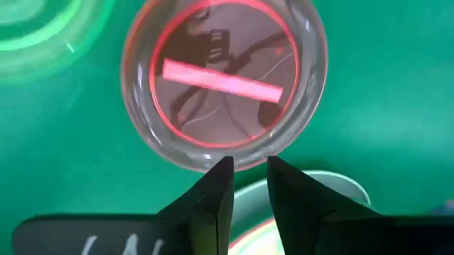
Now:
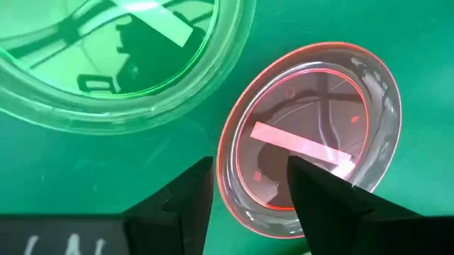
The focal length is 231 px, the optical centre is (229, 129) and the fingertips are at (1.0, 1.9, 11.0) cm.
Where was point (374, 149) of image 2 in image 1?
[303, 79]
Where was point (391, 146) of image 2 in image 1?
[318, 78]
